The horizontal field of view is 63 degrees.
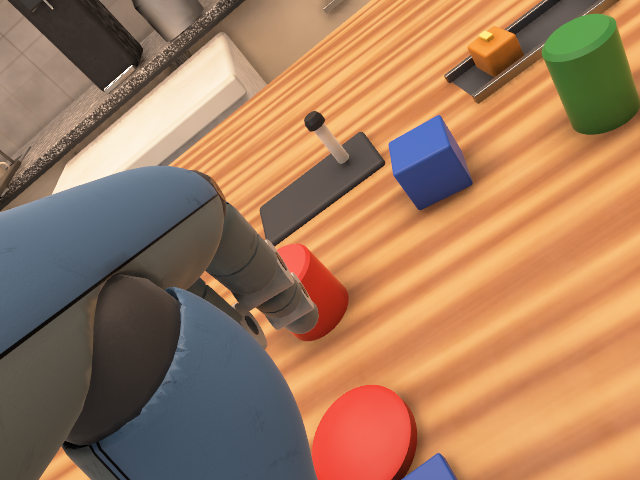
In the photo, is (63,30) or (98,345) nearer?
(98,345)

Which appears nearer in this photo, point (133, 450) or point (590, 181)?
point (133, 450)

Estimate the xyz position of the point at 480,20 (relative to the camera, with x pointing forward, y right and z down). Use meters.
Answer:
(0.707, 0.219, -0.299)

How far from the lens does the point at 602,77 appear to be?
0.412 m

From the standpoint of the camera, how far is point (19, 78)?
2.815 meters

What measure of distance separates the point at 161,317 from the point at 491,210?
40.4cm

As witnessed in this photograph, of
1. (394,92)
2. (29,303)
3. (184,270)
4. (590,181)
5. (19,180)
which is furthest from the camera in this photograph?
(19,180)

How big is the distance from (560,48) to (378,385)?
1.004 feet

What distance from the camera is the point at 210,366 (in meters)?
0.115

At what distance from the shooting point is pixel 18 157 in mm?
2747

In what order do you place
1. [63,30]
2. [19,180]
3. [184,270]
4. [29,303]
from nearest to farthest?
[29,303] → [184,270] → [63,30] → [19,180]

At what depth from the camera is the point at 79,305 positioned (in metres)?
0.101

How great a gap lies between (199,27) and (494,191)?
2.014 meters

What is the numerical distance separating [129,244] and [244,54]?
2391 millimetres

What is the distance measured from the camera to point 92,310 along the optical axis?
10.5 cm

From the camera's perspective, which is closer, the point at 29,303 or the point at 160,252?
the point at 29,303

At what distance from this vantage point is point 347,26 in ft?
3.317

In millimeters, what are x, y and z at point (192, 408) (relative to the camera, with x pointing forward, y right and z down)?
(110, -27, 36)

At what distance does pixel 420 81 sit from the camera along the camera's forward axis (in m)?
0.698

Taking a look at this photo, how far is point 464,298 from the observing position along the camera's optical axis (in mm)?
423

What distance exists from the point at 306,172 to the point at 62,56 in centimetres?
265.9

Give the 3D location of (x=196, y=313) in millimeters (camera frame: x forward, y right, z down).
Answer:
(120, -29, 17)

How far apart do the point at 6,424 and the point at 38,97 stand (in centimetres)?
329.7
